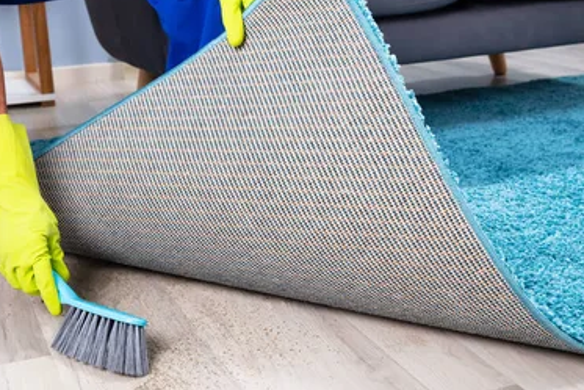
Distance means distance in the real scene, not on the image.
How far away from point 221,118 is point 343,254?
210 mm

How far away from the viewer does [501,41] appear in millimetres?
2139

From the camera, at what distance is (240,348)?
3.39 feet

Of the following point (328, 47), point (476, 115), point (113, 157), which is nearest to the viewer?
point (328, 47)

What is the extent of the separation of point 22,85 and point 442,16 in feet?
4.11

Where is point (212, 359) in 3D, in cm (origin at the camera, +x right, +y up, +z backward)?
(-9, -18, -101)

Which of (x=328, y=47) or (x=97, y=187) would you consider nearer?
(x=328, y=47)

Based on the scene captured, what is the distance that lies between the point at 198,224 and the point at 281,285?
126 mm

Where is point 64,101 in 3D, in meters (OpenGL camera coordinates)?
(-0.66, 0.27, -2.60)

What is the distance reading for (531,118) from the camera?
211cm

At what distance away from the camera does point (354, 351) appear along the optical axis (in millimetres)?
1020

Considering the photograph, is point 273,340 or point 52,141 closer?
point 273,340

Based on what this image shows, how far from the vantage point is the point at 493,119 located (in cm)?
212

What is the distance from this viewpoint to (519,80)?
268 centimetres

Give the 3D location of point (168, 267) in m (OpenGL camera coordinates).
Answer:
(-0.16, -0.10, -1.20)

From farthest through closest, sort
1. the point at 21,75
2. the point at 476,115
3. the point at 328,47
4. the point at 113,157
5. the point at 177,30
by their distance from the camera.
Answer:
the point at 21,75, the point at 476,115, the point at 177,30, the point at 113,157, the point at 328,47

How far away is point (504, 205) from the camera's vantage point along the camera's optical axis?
4.73 feet

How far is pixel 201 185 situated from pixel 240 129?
9 centimetres

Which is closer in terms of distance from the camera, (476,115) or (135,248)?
(135,248)

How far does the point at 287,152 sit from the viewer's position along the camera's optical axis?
101 cm

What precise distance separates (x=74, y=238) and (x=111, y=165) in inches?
6.3

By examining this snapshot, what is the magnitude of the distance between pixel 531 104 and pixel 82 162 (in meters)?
1.41

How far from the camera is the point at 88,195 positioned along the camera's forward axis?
47.1 inches
